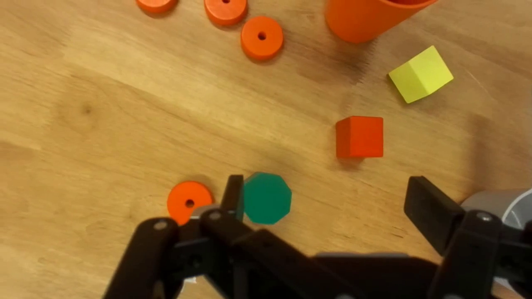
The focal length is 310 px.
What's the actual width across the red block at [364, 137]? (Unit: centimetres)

4.0 centimetres.

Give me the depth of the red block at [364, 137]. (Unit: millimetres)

243 millimetres.

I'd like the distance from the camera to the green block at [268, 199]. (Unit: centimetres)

22.4 centimetres.

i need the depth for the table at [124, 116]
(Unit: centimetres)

25.3 centimetres.

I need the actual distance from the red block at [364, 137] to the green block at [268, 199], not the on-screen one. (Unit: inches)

3.6 inches.

